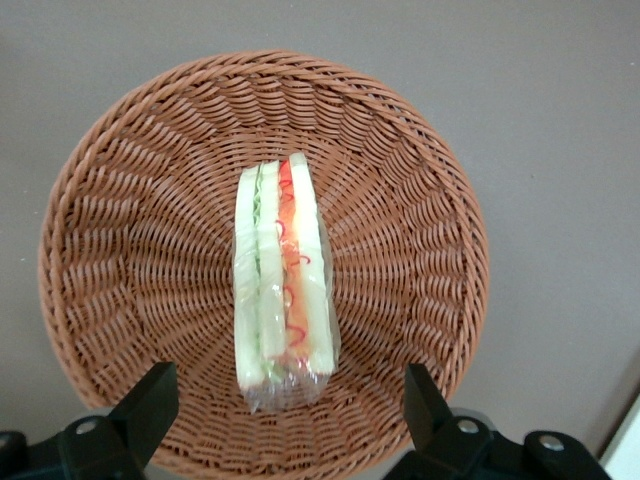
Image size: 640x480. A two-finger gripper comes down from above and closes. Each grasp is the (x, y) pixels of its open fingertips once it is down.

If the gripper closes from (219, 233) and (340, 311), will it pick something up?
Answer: No

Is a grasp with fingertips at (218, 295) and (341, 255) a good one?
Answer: Yes

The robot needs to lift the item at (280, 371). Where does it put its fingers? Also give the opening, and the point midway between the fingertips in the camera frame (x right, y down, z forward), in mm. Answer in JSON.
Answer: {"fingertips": [[213, 278], [346, 255]], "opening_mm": 73, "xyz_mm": [-23, 12, 210]}

